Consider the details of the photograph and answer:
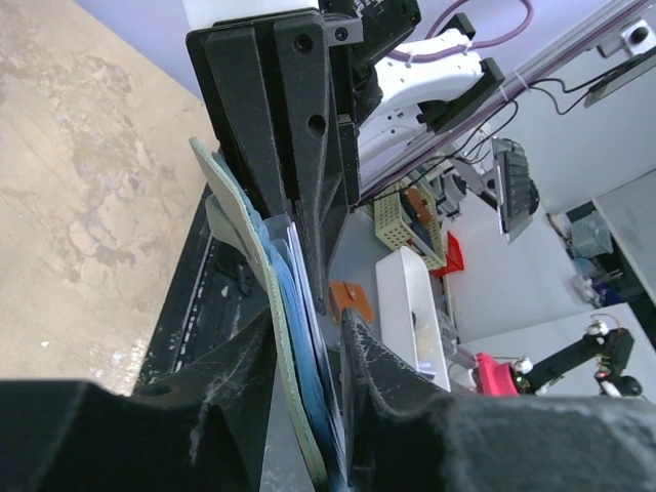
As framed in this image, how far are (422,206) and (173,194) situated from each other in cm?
76.5

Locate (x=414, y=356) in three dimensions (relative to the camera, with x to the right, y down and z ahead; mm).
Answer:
(147, 193, 721)

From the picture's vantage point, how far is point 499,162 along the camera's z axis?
700mm

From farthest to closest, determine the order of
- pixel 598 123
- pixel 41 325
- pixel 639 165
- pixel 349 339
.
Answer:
pixel 639 165, pixel 598 123, pixel 41 325, pixel 349 339

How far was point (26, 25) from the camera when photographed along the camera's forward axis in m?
0.54

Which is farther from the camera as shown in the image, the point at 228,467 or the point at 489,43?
the point at 489,43

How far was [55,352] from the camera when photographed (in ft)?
1.28

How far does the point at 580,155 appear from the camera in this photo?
2.60 m

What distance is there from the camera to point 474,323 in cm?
297.6

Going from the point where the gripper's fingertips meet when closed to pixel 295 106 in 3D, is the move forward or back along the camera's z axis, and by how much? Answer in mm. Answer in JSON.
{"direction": "forward", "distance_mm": 19}

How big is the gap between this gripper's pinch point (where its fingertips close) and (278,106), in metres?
0.09

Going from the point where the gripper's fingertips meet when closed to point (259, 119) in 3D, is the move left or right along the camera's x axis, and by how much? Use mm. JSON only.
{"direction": "left", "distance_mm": 22}

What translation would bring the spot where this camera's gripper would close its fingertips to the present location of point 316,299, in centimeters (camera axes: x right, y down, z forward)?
(0.1, -0.4, 1.8)

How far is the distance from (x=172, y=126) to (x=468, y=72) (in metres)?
0.48

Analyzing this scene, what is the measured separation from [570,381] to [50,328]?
239.4 centimetres

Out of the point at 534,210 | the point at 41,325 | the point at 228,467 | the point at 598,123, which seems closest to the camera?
the point at 228,467

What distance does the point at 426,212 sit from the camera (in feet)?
3.84

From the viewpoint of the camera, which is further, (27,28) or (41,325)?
(27,28)

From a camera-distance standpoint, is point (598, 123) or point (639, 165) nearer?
point (598, 123)

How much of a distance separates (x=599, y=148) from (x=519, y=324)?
1262 mm

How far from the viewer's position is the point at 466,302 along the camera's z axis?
10.202 ft

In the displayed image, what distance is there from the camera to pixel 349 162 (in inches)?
8.43

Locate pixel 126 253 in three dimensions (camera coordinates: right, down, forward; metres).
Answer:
(-0.259, 0.005, 0.496)

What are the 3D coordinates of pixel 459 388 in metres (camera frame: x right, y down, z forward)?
(0.289, 0.319, 0.908)

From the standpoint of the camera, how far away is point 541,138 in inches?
98.70

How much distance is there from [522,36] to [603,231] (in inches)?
100.69

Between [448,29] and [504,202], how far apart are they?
1.170 feet
